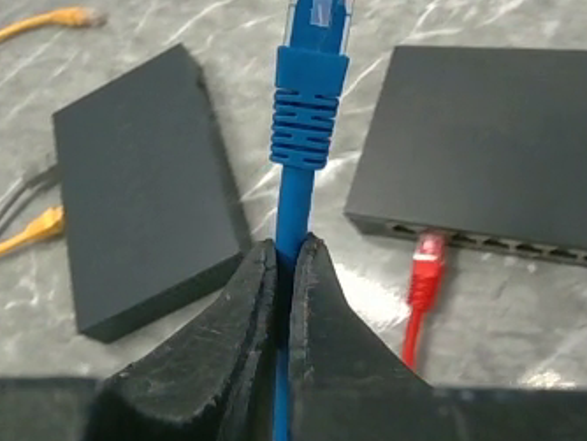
Prompt: Is the spot at x=21, y=192 in excess of 100 cm from the lens? Yes or no?
Response: no

Prompt: For this image, determine the depth of the spot at x=155, y=380. Answer in centimeters.
Response: ~7.9 cm

Prompt: So how far away from us is the spot at x=69, y=225 in this picture? Answer in centimeters.
Response: ~40.3 cm

Prompt: Which is further off, the spot at x=563, y=267 or the spot at x=234, y=79?
Response: the spot at x=234, y=79

Prompt: How much distance separates the camera from the spot at x=180, y=104? Answer in centimeters.
Response: ~40.7 cm

